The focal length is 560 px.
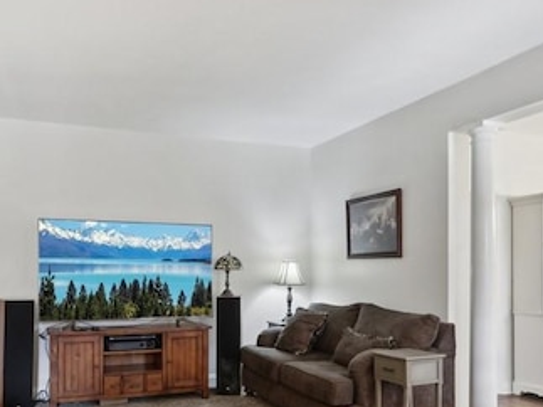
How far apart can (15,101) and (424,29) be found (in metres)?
3.24

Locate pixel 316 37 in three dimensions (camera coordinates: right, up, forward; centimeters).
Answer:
(26, 98, 350)

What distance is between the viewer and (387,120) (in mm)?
5186

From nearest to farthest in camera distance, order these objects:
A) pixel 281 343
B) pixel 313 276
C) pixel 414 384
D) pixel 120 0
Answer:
pixel 120 0
pixel 414 384
pixel 281 343
pixel 313 276

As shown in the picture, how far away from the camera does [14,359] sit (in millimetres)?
4486

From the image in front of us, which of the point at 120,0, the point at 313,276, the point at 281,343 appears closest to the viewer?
the point at 120,0

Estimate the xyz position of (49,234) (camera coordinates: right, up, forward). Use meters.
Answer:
(-2.07, -0.29, 5.13)

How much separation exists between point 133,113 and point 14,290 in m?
1.95

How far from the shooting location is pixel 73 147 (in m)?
5.38

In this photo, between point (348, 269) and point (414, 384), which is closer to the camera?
point (414, 384)

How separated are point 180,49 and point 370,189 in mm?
2422

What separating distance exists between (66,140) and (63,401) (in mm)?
2413

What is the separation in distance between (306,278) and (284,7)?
12.3ft

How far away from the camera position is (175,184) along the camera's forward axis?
18.9 ft

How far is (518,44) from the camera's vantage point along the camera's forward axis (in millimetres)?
3646

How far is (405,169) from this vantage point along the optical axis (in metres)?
4.89

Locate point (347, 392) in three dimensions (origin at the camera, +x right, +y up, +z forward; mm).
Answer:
(507, -1278, 3736)

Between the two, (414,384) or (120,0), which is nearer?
(120,0)

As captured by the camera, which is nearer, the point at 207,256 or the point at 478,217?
the point at 478,217

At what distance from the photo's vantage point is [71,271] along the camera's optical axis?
515cm

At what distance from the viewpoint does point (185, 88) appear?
4369 mm

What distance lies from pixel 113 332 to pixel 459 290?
9.59 feet

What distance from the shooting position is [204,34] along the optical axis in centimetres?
341
